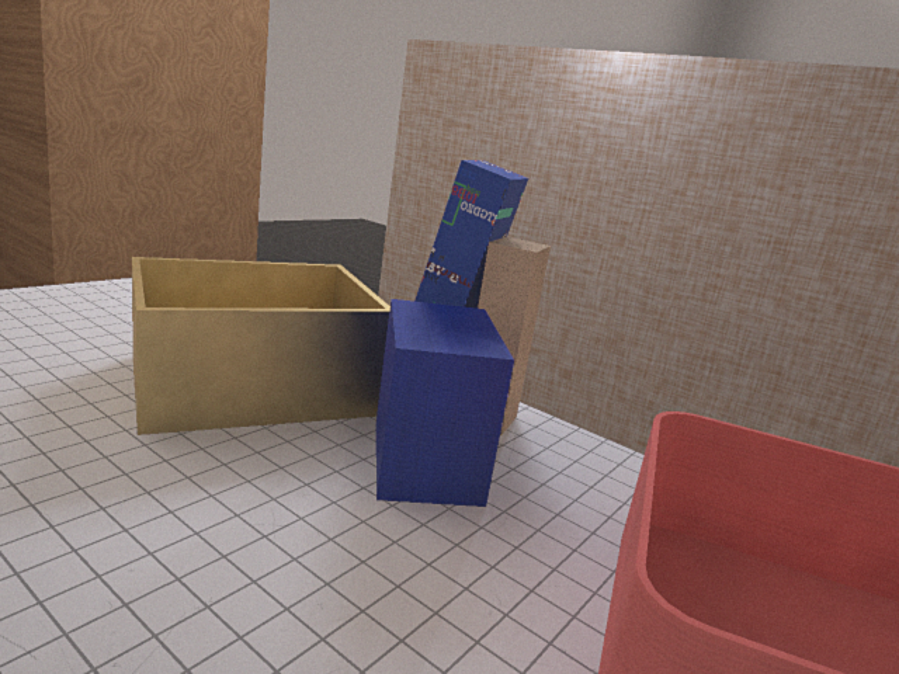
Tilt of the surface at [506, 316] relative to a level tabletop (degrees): 90
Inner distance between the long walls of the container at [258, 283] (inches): 5.3
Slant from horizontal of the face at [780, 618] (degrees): 0
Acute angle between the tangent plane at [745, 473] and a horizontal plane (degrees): 90
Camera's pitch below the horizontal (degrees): 18
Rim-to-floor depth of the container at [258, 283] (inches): 3.4
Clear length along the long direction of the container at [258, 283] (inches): 6.7
